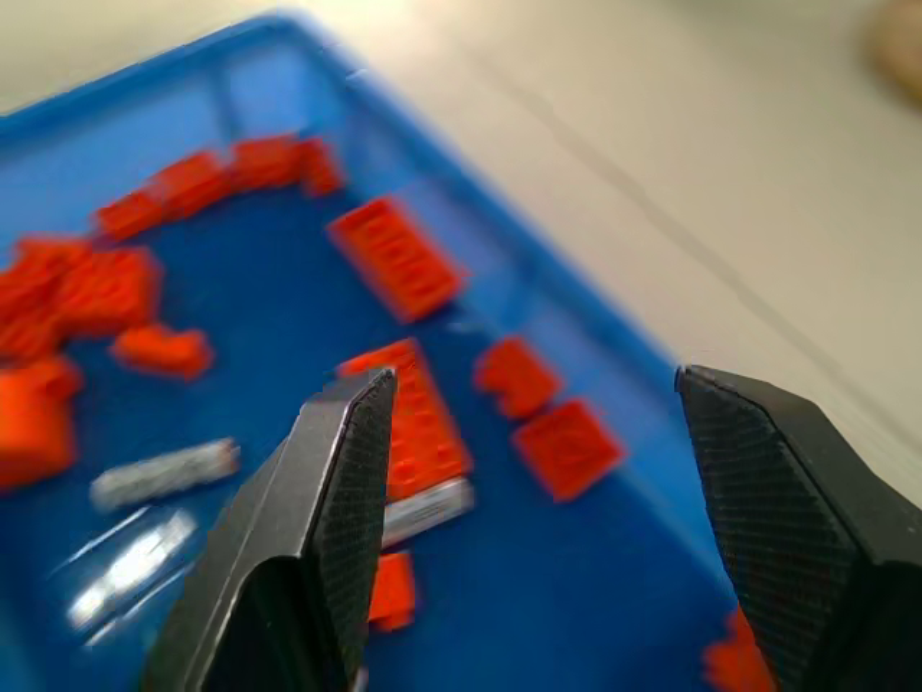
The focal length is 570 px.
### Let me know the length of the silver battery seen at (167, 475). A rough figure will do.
~53 mm

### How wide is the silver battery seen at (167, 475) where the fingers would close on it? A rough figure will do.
~14 mm

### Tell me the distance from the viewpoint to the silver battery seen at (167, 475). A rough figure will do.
~197 mm

